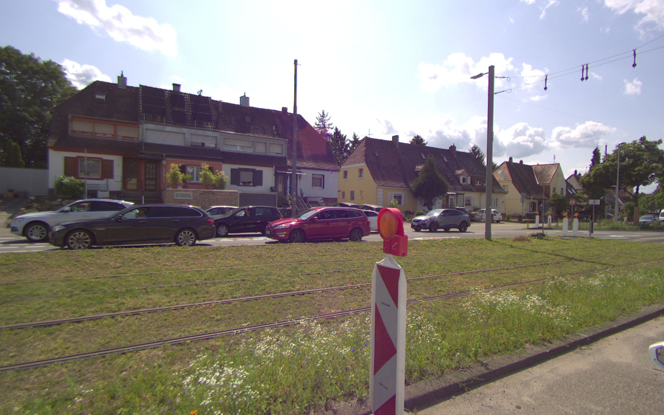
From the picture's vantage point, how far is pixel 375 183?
123 feet

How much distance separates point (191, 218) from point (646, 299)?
1200 centimetres

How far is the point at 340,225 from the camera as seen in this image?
14.7 meters

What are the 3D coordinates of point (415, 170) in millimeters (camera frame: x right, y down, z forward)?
(10413, -4433, 42506)

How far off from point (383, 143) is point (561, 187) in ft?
128

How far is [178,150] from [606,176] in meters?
47.9

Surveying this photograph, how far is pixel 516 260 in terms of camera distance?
10863 millimetres

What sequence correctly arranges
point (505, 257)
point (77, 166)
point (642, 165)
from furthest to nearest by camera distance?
point (642, 165), point (77, 166), point (505, 257)

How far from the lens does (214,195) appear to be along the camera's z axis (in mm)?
23978

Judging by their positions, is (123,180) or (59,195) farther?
(123,180)

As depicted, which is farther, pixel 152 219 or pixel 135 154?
pixel 135 154

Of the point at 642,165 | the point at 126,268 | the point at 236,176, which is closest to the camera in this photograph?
the point at 126,268

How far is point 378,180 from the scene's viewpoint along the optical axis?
37.9 meters

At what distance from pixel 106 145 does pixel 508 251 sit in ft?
88.2

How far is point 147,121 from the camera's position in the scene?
27015 mm

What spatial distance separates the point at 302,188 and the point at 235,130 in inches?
313

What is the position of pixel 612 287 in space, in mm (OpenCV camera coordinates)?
(5161, 1424, 6264)

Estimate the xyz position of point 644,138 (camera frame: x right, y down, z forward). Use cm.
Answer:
(3687, -787, 4030)

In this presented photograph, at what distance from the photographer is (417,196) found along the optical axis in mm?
38781

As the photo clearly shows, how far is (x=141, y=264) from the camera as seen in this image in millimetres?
8620

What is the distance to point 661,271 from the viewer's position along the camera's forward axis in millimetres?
7859

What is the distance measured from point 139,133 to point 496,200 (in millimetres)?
44918

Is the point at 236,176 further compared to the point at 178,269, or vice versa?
the point at 236,176
